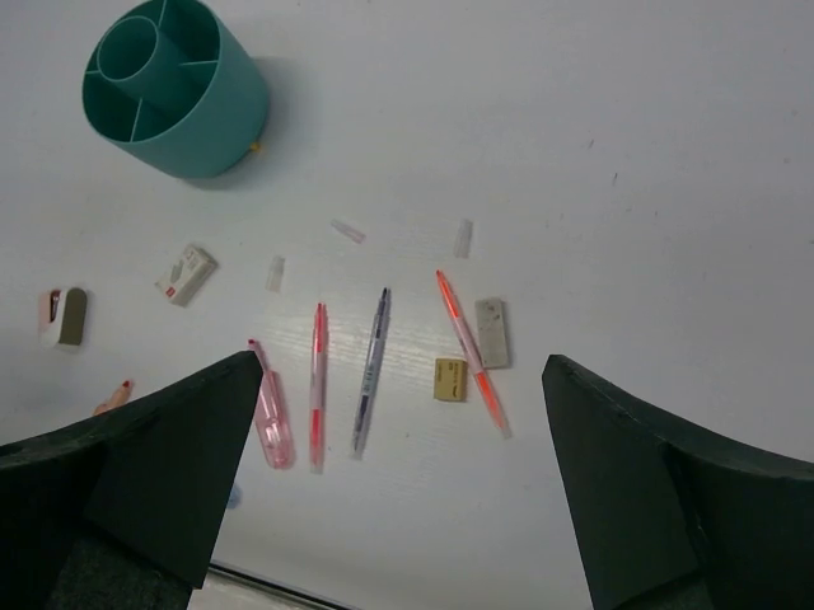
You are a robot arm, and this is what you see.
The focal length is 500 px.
Query: Do we move right or left to line up with the eraser located at (490, 317)? Tell me briefly.
Result: Should be right.
Query: Estimate how much forward motion is left before the fingertips come level with the pink marker located at (270, 412). Tell me briefly.
Result: Around 0.122 m to go.
Query: The pink marker located at (270, 412), left of the hand or right of it? Tell me briefly.
Result: My answer: left.
Query: Give the horizontal offset in the image from the fingertips to the grey pen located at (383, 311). Tell me briefly.
Result: Around 0.025 m to the left.
Query: Would the gripper still be short of the eraser located at (490, 317) after advancing 0.3 m in the direction it points? Answer yes or no.
Result: No
Query: Would moving the gripper 0.09 m in its pointing direction leave it still before the grey pen? Answer yes or no.
Result: Yes
